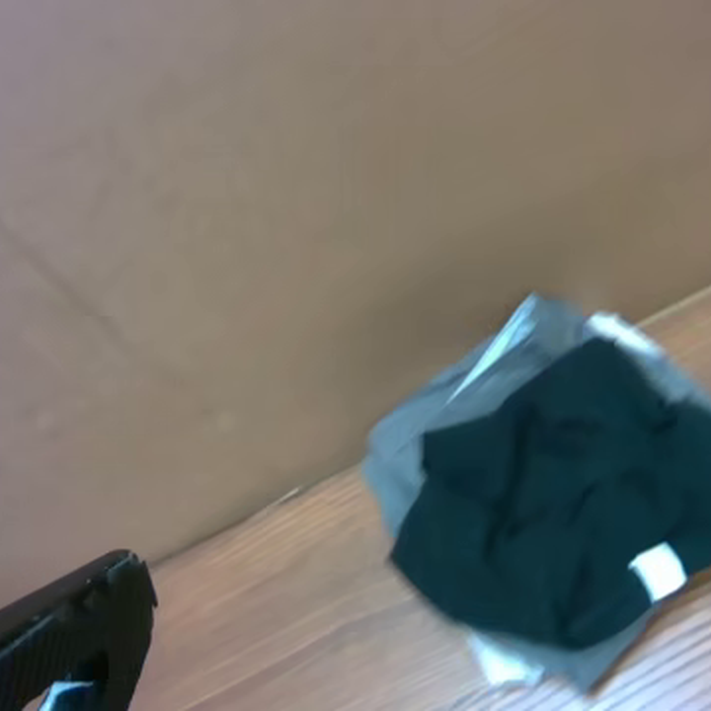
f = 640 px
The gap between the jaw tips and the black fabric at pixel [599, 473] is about 44.2 centimetres.
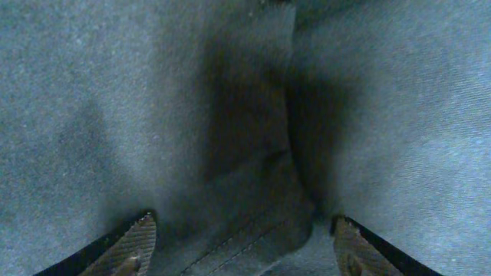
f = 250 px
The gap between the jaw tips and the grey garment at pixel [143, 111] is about 5.5 centimetres.
